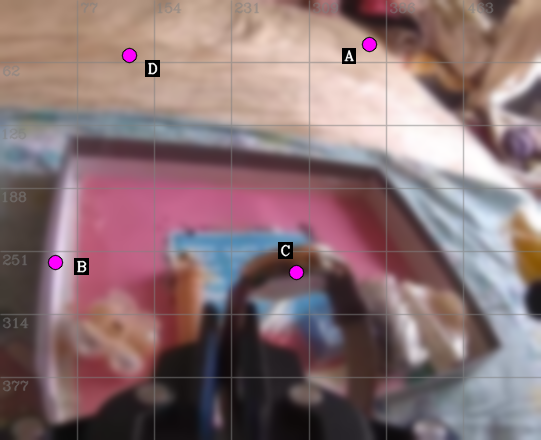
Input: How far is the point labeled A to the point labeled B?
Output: 119.6 cm.
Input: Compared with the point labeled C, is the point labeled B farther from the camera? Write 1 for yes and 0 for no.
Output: 1
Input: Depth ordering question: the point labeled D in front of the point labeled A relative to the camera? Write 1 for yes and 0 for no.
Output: 1
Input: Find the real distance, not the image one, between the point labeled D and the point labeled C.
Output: 53.2 cm.
